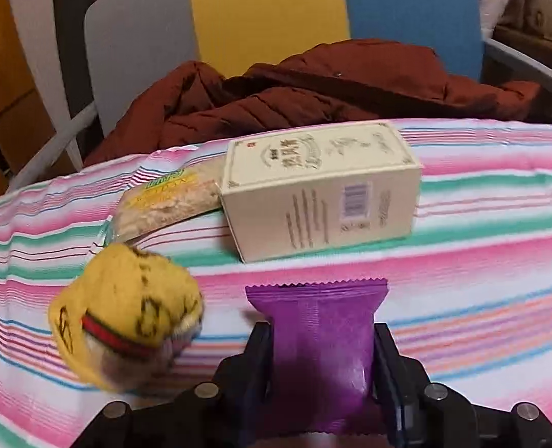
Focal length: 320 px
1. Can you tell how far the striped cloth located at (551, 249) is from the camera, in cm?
13.1 centimeters
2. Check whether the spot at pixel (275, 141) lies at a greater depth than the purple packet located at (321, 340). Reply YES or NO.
YES
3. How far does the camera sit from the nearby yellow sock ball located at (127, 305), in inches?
4.1 inches
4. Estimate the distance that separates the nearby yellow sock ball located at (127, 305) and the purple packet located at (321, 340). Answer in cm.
7.1 centimeters
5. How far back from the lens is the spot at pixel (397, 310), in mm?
132 millimeters
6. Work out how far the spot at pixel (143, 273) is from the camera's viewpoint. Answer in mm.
114 millimeters
